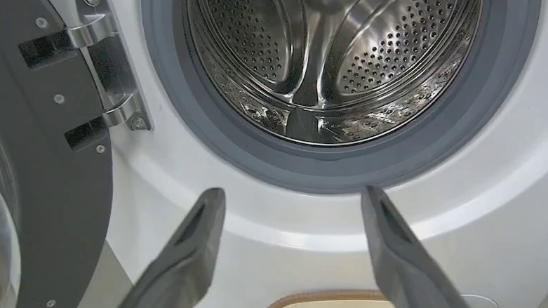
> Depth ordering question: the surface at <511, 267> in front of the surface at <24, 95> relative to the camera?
no
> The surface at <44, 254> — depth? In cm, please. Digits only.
31.0
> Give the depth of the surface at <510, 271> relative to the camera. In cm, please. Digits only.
40.7
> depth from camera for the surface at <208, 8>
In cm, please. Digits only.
37.6
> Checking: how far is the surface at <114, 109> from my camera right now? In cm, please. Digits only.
34.0
